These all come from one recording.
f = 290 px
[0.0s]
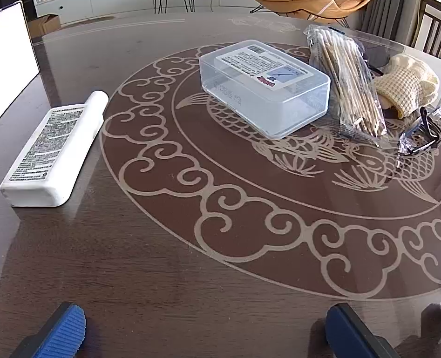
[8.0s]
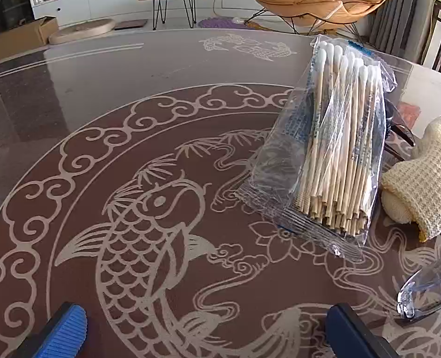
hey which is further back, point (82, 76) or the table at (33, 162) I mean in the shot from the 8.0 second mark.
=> Point (82, 76)
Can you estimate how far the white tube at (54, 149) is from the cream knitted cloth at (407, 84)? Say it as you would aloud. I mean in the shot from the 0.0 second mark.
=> Twenty-nine centimetres
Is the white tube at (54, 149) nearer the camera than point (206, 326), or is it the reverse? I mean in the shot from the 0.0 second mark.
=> Point (206, 326)
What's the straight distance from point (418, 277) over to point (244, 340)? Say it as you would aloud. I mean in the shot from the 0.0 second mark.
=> Ten centimetres
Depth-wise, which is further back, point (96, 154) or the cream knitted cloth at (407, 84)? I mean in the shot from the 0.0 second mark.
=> The cream knitted cloth at (407, 84)
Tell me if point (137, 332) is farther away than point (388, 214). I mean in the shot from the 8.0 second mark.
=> No
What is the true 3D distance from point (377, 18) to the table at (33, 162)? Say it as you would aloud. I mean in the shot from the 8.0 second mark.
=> Two hundred seventy-seven centimetres
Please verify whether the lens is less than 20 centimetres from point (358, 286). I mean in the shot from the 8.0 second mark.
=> Yes
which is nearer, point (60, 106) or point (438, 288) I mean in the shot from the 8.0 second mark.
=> Point (438, 288)
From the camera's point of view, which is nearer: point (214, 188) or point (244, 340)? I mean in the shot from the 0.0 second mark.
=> Point (244, 340)
